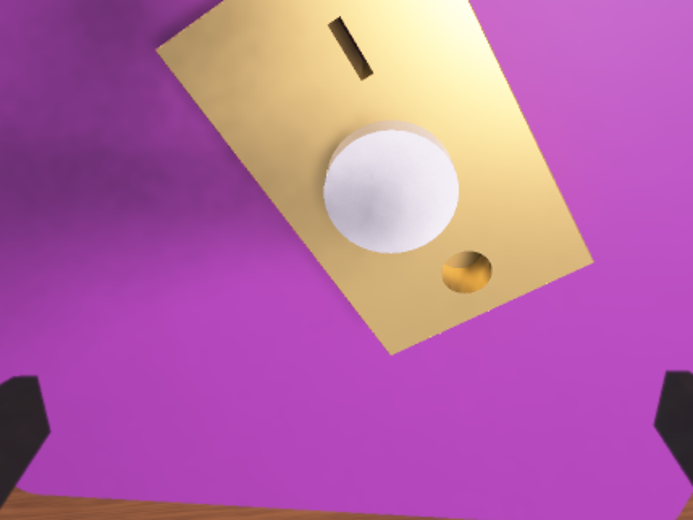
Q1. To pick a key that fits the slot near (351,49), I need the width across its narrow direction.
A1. approximately 0.5 cm

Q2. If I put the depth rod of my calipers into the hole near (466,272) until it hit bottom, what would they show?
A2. approximately 1.9 cm

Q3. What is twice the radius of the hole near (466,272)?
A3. approximately 1.9 cm

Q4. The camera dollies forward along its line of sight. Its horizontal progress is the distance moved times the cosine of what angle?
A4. approximately 58 deg

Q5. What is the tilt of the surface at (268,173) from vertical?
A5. approximately 90 deg

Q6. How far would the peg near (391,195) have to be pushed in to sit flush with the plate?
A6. approximately 1.0 cm

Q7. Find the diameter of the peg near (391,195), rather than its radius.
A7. approximately 4.5 cm

